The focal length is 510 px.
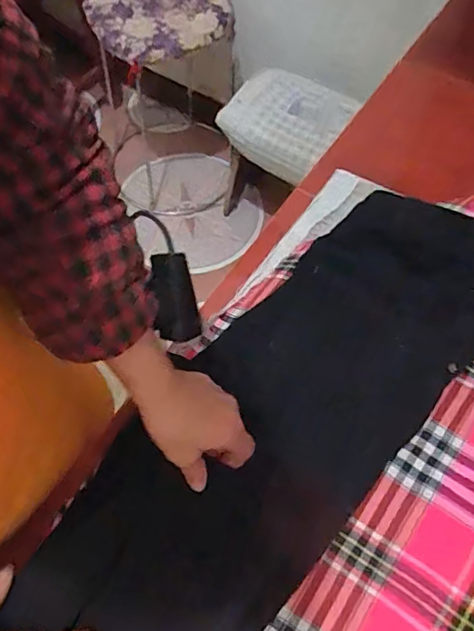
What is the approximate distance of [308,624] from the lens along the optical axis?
0.423 meters

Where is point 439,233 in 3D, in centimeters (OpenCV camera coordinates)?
(19.5, -7.8, 52.8)

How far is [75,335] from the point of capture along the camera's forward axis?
0.341 m

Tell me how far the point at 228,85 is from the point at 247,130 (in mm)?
302

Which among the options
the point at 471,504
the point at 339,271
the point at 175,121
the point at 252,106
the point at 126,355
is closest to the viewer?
the point at 126,355

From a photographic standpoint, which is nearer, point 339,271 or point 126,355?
point 126,355

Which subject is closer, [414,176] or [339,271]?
[339,271]

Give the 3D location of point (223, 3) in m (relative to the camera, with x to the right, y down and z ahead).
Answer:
(-0.039, -0.736, 1.294)

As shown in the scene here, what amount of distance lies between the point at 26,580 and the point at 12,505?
10.0cm

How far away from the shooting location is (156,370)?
380 mm

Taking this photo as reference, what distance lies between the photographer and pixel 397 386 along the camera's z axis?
0.516m

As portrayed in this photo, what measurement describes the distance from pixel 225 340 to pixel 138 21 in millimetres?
988

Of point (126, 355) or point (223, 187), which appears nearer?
point (126, 355)

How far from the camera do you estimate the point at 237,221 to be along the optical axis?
159.7 cm

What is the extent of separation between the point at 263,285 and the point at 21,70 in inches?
15.40

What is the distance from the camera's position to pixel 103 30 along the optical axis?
120.3 cm

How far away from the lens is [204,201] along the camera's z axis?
1.644m

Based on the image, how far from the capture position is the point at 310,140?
1.272 meters

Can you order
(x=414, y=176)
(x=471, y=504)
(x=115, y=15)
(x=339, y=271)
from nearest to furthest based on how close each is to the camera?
(x=471, y=504) → (x=339, y=271) → (x=414, y=176) → (x=115, y=15)

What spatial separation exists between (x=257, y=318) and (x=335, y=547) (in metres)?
0.237

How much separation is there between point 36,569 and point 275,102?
1278 millimetres

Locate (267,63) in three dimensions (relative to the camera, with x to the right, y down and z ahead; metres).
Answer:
(0.075, -0.679, 1.477)

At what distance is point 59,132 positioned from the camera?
0.965 feet
